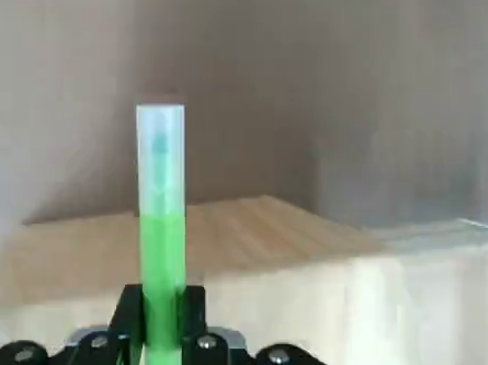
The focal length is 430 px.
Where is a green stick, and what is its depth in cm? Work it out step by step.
Location: (160, 218)
Edges: (139, 265), (184, 265)
Size in the image = 184 - 139 = 45 px
Physical size ~ 1.5 cm
Distance = focal length * physical size / size in the image = 430 * 1.5 / 45 = 14.3 cm
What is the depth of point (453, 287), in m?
0.299
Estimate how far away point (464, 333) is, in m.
0.305
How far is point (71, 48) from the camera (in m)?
0.402
